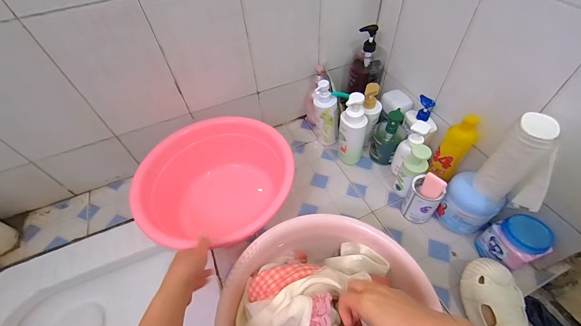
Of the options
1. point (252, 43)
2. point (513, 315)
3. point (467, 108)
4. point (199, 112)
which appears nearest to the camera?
point (513, 315)

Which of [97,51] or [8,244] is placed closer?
[97,51]

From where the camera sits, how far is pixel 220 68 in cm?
67.8

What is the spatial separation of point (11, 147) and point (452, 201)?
1011 millimetres

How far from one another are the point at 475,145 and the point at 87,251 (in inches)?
37.95

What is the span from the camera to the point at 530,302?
63.2cm

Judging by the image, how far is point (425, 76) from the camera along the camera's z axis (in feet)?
2.204

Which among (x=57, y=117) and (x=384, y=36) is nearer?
(x=57, y=117)

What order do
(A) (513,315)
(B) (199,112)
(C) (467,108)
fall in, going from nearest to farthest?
(A) (513,315) → (C) (467,108) → (B) (199,112)

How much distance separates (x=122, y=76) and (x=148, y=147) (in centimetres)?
21.9

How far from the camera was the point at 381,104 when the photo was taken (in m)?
0.731

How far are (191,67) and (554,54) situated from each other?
0.695 metres

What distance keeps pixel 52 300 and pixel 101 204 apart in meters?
0.245

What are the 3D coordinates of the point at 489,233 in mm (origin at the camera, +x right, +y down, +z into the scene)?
(418, 147, 555)

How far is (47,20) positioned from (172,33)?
0.212 m

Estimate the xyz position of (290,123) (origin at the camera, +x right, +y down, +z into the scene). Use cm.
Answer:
(0.1, -13.6, 90.5)

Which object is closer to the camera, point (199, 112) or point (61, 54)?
point (61, 54)

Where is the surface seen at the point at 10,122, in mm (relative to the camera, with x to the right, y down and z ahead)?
(-612, -89, 579)

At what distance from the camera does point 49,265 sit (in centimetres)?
62.9

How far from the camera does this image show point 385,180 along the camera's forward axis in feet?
2.416

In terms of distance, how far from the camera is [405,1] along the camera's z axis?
2.126 ft

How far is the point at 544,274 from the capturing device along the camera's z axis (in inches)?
22.31

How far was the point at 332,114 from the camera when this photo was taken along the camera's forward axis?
0.741 meters
